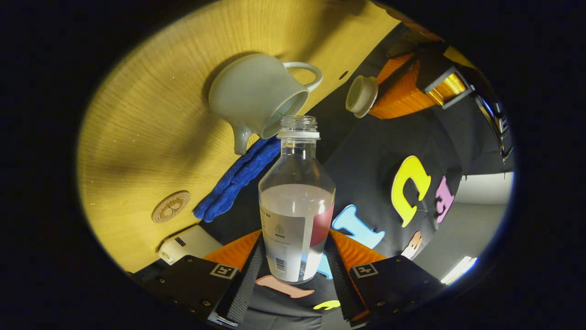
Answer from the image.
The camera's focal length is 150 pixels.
Input: The point at x=298, y=277 — depth in cm? Return JSON.
Output: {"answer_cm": 10.3}
Input: Is the distance from the camera to the point at x=187, y=213 greater than the distance to the open teapot at x=251, y=94? Return JSON.
Output: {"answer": true}
Input: How far does the tilted bottle at x=296, y=215 lie from the point of view of this shot in cm? Return JSON.
Output: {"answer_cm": 8.1}
Input: Say how far the tilted bottle at x=296, y=215 is from the open teapot at x=251, y=94. (Unit: cm) Return JSON.
Output: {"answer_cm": 10.3}
Input: ok so the point at x=213, y=101 and the point at x=315, y=115, which one is further away from the camera in this shot
Return JSON.
Output: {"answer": "point at x=315, y=115"}
Input: Camera-to-point at x=372, y=190 range in cm? Return JSON.
Output: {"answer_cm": 48.3}
Input: Is the point at x=228, y=266 more distant from the camera than 2.6 centimeters? Return JSON.
Output: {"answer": true}
Input: Not the pixel distance, the real one: how far is the point at x=213, y=101 from the point at x=298, y=277 in cm? Return JSON.
Output: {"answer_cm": 20.1}
